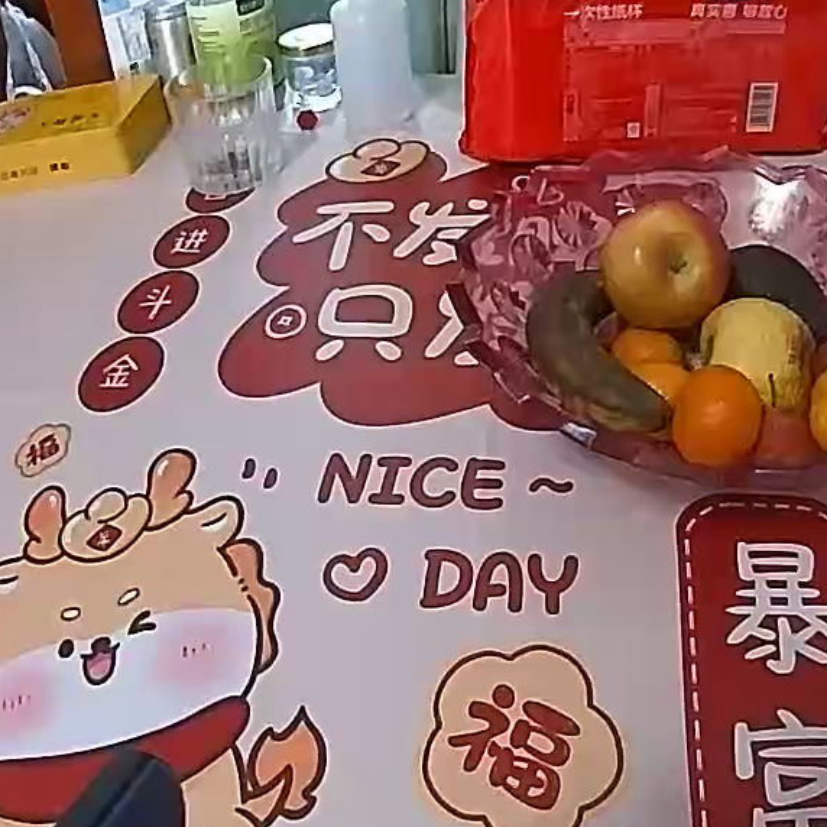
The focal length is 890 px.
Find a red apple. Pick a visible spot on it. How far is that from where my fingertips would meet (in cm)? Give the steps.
Where the fingertips would meet: pixel (542, 740), depth ≈ 13.1 cm
Red apple: pixel (660, 260), depth ≈ 42.2 cm
Ahead = object depth − fingertip depth = 42.2 − 13.1 = 29.1 cm
Right of the fingertips ≈ 5.7 cm
Down from the fingertips ≈ -15.6 cm
Distance = √(ahead² + right² + down²) = √(29.1² + 5.7² + (-15.6)²) = 33.5 cm
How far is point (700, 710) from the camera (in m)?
0.366
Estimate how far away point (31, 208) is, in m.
0.621
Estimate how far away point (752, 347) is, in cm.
40.7
